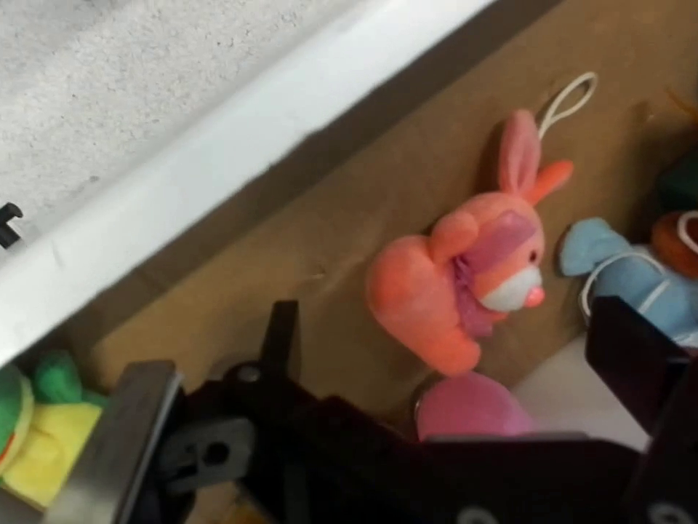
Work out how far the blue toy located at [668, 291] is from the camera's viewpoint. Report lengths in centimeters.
Roughly 18.0cm.
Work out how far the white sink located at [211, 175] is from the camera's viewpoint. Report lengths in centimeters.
Roughly 8.9cm.
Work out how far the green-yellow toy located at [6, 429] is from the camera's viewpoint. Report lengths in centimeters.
Roughly 14.4cm.
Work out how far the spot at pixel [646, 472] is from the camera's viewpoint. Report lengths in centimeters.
Roughly 7.5cm.
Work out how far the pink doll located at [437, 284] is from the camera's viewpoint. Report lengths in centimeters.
Roughly 16.2cm.
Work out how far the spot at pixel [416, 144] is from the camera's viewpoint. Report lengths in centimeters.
Roughly 16.6cm.
